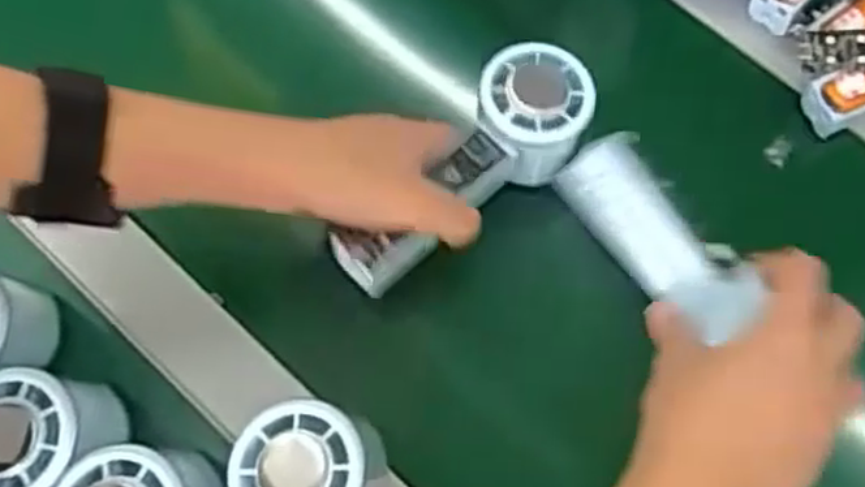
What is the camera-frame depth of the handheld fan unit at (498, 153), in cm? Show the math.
Opposite edges: (576, 58), (359, 290)
Actual size across the line of sight ≈ 16.2 cm
Apparent size = √((576 − 359)² + (290 − 58)²) = 318 px
Focal length ≈ 930 px
Depth = focal length × actual size ÷ apparent size = 930 × 16.2 ÷ 318 = 47.4 cm
